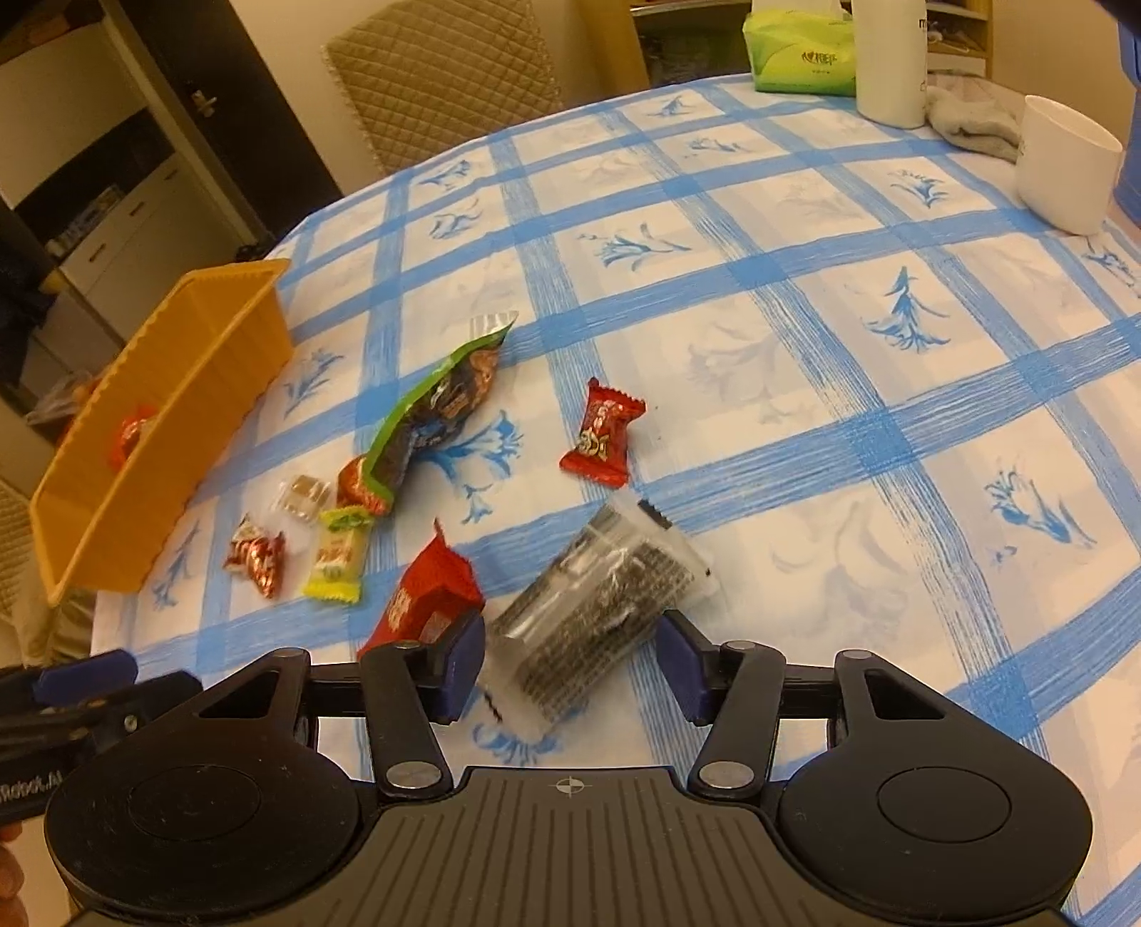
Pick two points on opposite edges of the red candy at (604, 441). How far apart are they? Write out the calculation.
Physical span ≈ 3.7 cm
Opposite edges: (591, 478), (622, 393)
Apparent span = √((622 - 591)² + (478 - 393)²) = 90 px
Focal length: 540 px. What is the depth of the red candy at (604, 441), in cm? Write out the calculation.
Distance = focal length · physical span / apparent span = 540 · 3.7 / 90 = 22.2 cm
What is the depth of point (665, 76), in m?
0.96
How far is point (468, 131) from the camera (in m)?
0.93
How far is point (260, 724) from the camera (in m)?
0.06
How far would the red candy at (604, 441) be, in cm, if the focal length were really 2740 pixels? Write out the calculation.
Distance = focal length · physical span / apparent span = 2740 · 3.7 / 90 = 112.6 cm
